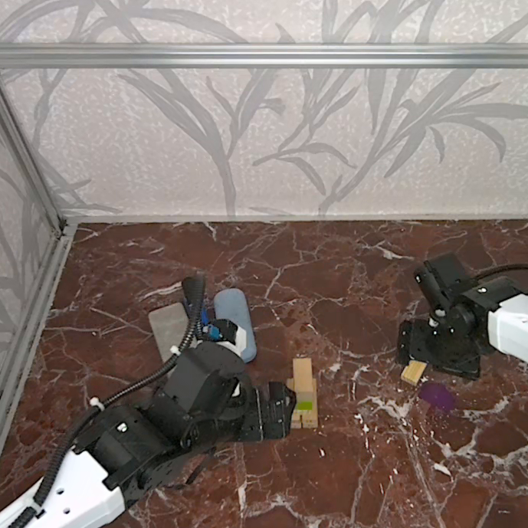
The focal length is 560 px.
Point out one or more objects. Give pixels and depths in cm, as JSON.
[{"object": "purple block", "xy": [438, 395], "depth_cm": 95.5}]
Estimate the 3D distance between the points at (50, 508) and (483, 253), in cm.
96.3
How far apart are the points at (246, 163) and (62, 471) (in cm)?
79.6
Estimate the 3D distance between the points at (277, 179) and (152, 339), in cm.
42.5
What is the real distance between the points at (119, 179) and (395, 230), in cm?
60.2
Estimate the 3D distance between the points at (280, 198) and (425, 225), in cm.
32.7
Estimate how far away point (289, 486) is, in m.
0.876
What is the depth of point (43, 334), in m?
1.057
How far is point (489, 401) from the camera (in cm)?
96.6
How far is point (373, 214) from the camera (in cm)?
127.0
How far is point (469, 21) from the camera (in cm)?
94.9
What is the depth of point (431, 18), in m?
0.946
